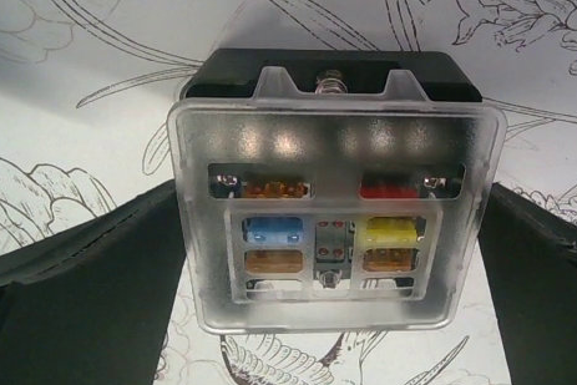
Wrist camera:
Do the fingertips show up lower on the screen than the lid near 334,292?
Nope.
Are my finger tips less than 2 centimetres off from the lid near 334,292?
Nope.
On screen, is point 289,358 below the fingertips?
Yep.
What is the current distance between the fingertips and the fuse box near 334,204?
Roughly 12 millimetres.
